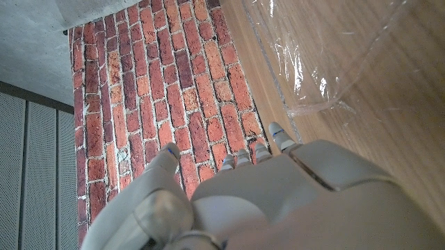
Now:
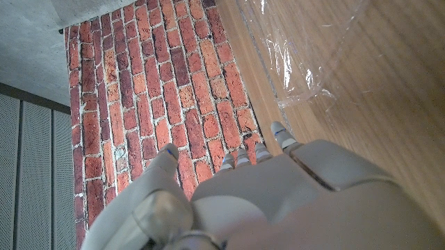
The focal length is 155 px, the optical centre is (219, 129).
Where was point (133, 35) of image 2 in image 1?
[138, 37]
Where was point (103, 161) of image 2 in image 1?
[106, 163]
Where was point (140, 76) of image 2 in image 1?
[143, 78]
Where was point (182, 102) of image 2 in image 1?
[186, 105]
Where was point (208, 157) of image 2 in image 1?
[211, 162]
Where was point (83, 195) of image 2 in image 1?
[86, 197]
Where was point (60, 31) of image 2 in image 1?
[65, 32]
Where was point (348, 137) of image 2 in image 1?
[369, 155]
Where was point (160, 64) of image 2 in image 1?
[164, 67]
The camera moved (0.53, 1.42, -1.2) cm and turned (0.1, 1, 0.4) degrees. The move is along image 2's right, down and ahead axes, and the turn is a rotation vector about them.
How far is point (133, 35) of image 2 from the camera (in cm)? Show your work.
Same point in image 1: (138, 37)
Lens distortion: small, but non-square pixels can throw off triangulation
Depth by eye ≈ 77.9 cm
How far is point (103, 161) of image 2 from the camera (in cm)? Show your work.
Same point in image 1: (106, 163)
Lens distortion: small
Without the rotation = (106, 163) rotated by (-0.1, -1, -0.4) degrees = (102, 165)
Disparity in y = 165 - 161 = 4 px, too small to triangulate
Depth by eye ≈ 67.3 cm
